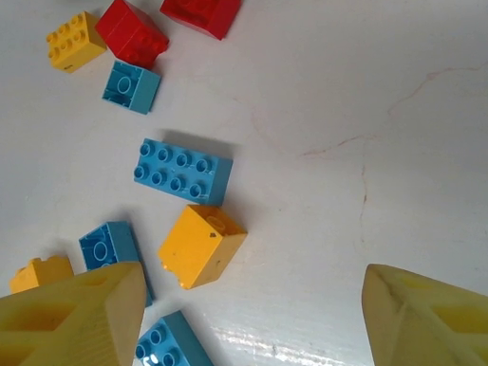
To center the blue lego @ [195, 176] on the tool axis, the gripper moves 4 cm left and 5 cm down.
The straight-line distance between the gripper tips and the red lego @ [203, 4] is 21 cm.
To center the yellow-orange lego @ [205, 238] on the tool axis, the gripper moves 3 cm left and 7 cm down.
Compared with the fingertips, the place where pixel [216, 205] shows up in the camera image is higher.
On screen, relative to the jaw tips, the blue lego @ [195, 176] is higher.
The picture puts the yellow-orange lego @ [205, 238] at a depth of 21 cm.
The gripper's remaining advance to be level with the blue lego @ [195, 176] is 14 cm.
